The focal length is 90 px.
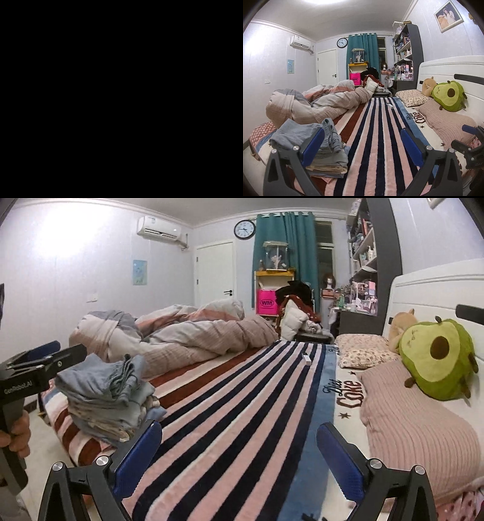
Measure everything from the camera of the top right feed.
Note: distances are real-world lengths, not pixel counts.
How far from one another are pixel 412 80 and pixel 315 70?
11.075ft

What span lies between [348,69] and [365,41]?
1165 mm

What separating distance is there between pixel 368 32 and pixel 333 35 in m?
1.312

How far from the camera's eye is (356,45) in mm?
2769

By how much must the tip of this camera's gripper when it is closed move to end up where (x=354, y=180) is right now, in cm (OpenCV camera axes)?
(-2.8, 25.0, 11.4)

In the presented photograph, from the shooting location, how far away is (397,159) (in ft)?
1.084

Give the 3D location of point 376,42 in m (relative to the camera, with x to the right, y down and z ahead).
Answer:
(0.489, -2.021, 2.657)

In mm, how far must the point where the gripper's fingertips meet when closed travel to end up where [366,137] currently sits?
435

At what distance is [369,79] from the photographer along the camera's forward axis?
216.2 cm

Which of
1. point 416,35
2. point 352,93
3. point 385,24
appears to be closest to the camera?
point 352,93

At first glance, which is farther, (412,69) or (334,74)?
(334,74)

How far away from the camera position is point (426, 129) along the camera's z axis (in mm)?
506

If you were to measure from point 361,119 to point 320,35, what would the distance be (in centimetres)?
345.1

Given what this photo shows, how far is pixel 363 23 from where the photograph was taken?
6.961 feet

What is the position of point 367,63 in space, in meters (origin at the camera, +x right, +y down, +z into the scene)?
(0.174, -1.243, 2.850)

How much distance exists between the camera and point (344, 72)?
10.371 ft

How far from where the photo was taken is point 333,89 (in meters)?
0.914

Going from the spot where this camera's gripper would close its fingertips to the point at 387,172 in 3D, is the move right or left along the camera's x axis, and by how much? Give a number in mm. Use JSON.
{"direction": "right", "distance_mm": 96}

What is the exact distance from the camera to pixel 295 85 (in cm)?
215.7

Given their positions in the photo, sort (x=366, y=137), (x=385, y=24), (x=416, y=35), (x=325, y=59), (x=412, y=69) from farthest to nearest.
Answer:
(x=325, y=59)
(x=385, y=24)
(x=412, y=69)
(x=416, y=35)
(x=366, y=137)

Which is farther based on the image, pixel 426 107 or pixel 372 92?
pixel 372 92

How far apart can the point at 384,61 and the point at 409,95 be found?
223.3 centimetres

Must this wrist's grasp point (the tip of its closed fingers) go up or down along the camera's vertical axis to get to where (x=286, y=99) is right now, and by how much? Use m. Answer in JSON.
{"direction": "up", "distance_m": 0.052}

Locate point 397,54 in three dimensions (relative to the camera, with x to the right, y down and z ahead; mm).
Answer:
(1044, -1392, 2354)

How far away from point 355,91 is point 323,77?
9.049ft

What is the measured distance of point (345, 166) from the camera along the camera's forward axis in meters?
0.267

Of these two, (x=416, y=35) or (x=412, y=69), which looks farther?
(x=412, y=69)
